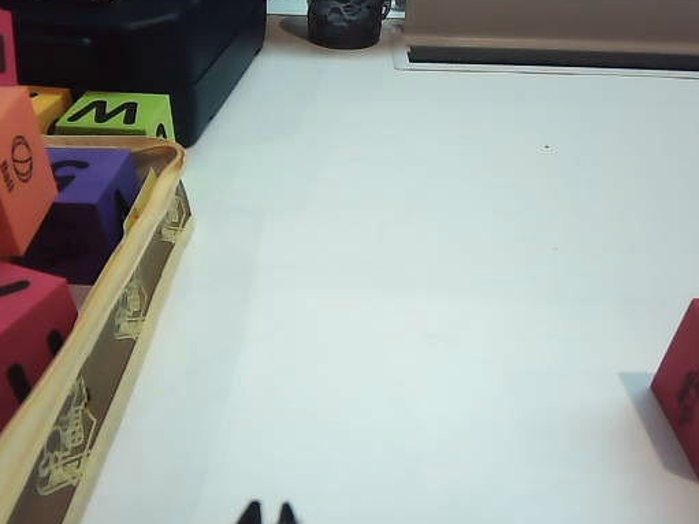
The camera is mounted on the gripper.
(1) checking depth order, the patterned box near (111,346) or the spot at (468,203) nearer the camera? Use a full sentence. Don't guess: give unknown if it isn't shown.
Solution: For the patterned box near (111,346) versus the spot at (468,203), closer to the camera is the patterned box near (111,346).
